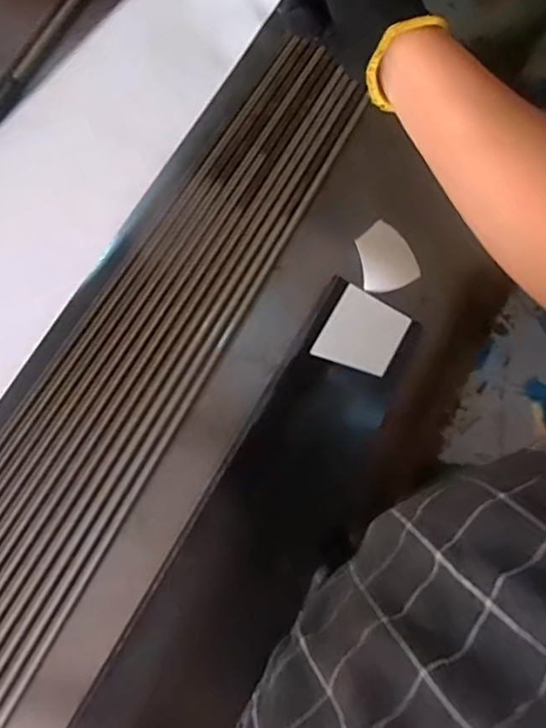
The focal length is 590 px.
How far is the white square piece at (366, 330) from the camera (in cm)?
53.1
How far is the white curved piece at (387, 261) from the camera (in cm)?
55.0
